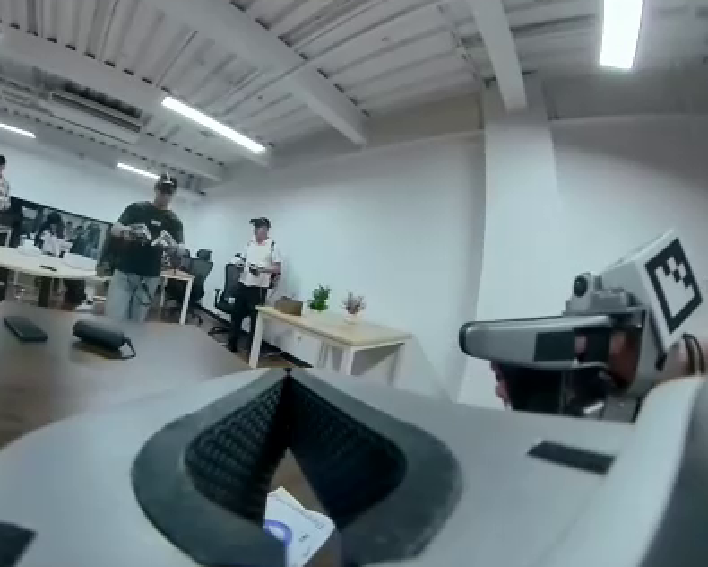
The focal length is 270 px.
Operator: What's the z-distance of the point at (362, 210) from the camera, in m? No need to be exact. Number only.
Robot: 2.9
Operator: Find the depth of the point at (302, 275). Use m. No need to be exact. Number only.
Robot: 3.4
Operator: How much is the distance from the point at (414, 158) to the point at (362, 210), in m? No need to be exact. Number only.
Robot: 0.8
